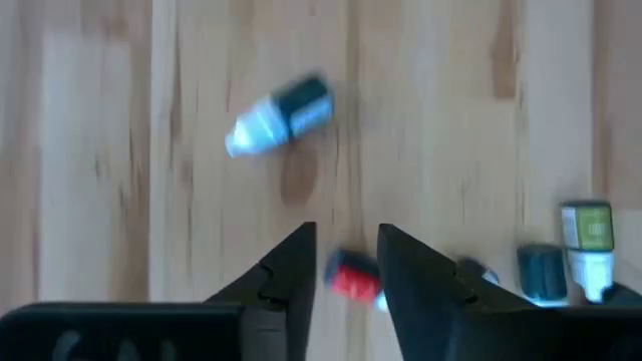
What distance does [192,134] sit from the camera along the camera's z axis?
144 millimetres

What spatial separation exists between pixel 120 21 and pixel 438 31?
146 mm

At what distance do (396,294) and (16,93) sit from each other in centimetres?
17.1

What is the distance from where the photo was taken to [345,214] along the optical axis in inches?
5.93

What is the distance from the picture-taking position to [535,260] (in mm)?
149

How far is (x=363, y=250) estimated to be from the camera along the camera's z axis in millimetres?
151

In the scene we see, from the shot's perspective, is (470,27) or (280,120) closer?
(280,120)

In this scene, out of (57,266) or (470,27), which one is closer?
(57,266)

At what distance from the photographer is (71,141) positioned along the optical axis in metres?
0.138

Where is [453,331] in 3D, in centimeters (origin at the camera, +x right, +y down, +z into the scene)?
(2.5, 2.8, 6.1)

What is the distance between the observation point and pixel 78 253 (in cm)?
13.7

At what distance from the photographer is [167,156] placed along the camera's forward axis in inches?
5.61

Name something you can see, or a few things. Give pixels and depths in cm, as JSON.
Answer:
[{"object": "white cap", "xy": [255, 128], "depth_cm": 13.2}]

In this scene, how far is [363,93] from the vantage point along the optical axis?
15.3 centimetres

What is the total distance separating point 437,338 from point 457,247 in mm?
98

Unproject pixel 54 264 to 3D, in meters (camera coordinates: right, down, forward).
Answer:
(-0.114, 0.034, 0.136)

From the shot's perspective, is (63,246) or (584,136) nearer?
(63,246)

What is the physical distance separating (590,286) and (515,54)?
0.390 feet
